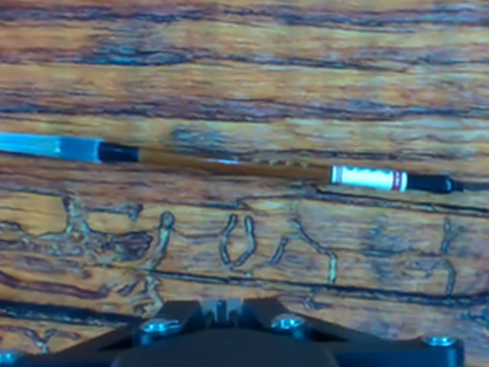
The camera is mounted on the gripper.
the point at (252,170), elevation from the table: 0.0 inches.
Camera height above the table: 14.9 inches.
